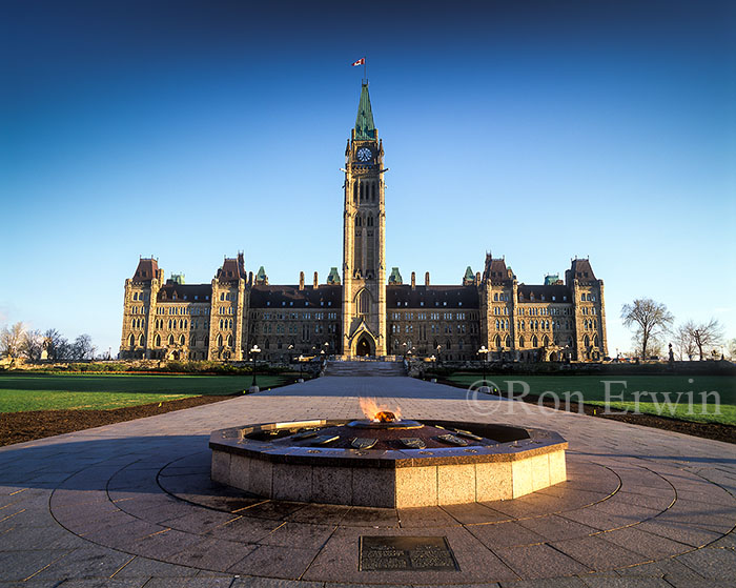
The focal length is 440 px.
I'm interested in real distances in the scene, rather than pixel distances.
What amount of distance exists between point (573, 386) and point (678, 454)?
25467 millimetres

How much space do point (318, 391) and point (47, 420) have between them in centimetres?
1656

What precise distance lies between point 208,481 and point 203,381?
3685 centimetres

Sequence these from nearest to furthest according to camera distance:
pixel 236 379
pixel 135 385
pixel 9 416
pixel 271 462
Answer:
pixel 271 462 < pixel 9 416 < pixel 135 385 < pixel 236 379

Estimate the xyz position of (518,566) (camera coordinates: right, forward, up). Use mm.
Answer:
(1344, 3928, -2426)

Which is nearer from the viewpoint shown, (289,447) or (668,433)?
(289,447)

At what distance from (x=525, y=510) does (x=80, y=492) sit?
233 inches

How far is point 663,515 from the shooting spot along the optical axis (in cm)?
524

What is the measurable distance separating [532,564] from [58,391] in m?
29.5

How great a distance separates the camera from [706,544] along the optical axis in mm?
4426

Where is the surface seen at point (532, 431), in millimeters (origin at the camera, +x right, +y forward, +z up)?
(2995, 8023, -2507)

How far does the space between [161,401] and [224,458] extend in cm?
1559

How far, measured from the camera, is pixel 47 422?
1317 centimetres

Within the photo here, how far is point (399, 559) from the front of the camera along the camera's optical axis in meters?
4.09

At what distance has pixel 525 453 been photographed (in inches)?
240

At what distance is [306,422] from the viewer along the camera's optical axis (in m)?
9.63

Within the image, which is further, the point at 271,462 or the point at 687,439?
the point at 687,439

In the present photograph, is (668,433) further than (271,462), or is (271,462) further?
(668,433)

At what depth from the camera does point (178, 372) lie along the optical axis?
59.5 m

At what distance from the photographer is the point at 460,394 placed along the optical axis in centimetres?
2630

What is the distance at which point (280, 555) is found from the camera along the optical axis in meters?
4.13

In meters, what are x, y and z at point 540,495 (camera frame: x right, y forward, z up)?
(2.39, 6.10, -2.79)

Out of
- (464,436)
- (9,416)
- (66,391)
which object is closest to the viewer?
(464,436)
